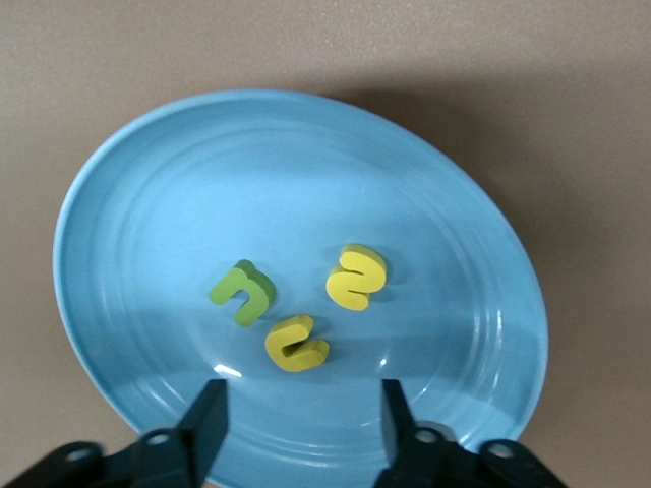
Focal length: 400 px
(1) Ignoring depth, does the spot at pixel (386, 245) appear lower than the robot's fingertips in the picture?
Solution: No
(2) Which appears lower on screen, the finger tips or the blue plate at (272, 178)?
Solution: The finger tips
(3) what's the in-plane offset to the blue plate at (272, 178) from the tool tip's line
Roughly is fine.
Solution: Left 10 millimetres / up 89 millimetres
